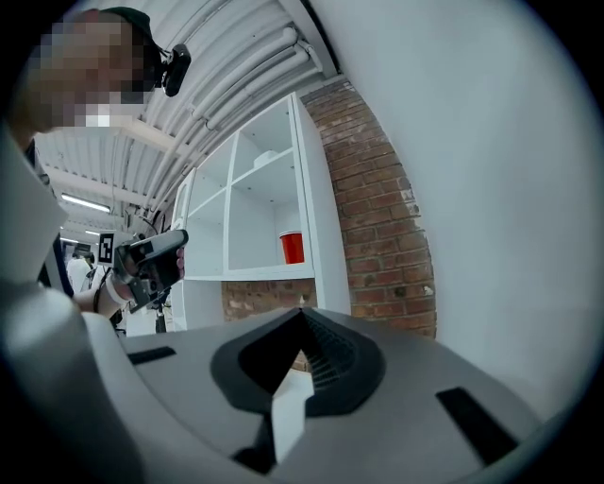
Measured from the camera, is the red cup at x=292, y=247 farther than pixel x=235, y=114? Yes or no?
no
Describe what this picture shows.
A fisheye view from a gripper shows a white shelving unit holding a red cup against a brick wall, with a person at the left holding a dark handheld device under a white ceiling with pipes.
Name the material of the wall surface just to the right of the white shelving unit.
It is a wall of reddish-brown brick.
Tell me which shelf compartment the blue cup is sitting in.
The cup is red, not blue, and it sits in the lower right compartment of the white shelving unit.
Camera distance of pixel x=314, y=240?
0.275 m
What's the camera-distance offset of pixel x=212, y=155 beyond pixel x=318, y=342?
0.558 m
Which is nearer to the camera, would you say: pixel x=399, y=151 or pixel x=263, y=142?
pixel x=399, y=151
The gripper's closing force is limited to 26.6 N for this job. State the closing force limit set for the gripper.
The closing force limit is 26.6 N.
